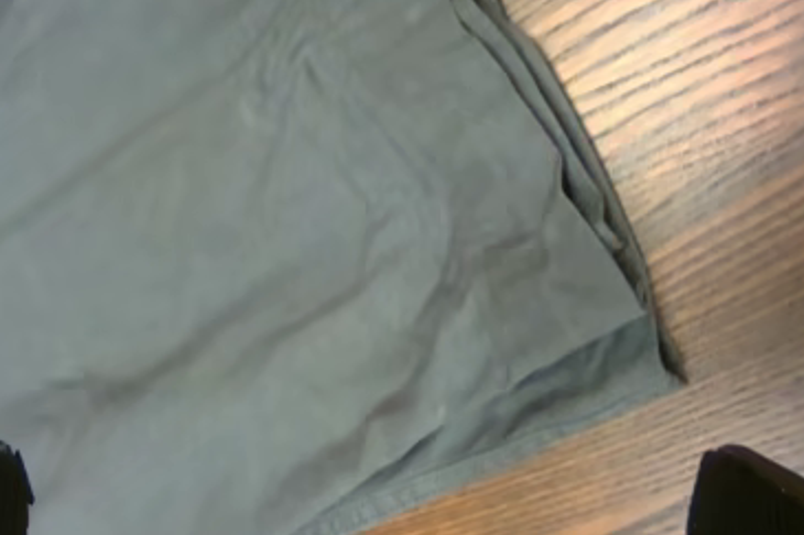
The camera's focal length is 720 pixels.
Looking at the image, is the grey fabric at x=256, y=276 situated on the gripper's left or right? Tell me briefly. My answer: left.
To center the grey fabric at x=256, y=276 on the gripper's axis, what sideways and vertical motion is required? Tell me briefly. You'd move 0.045 m to the left and 0.079 m down.
